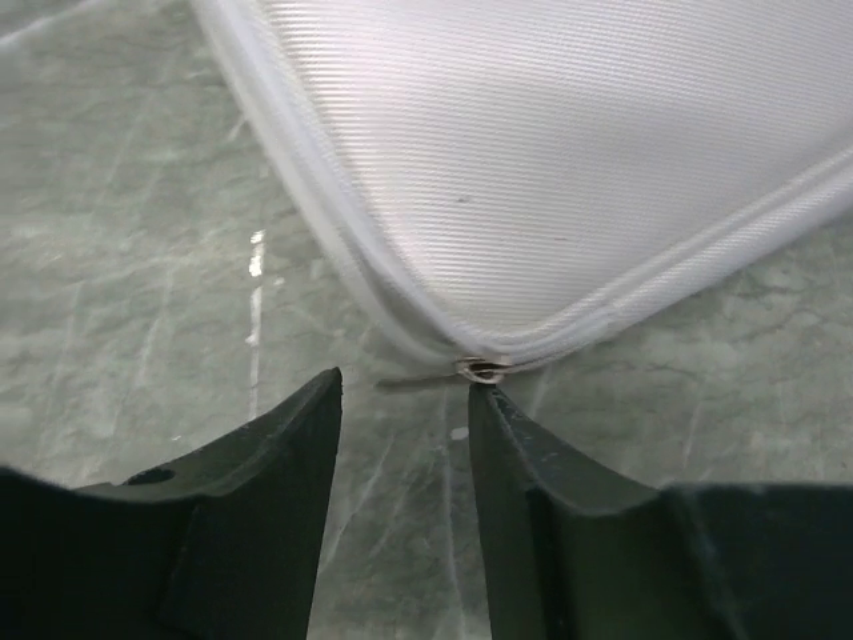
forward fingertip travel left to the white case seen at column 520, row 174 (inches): 1.2
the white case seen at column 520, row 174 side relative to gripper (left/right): right
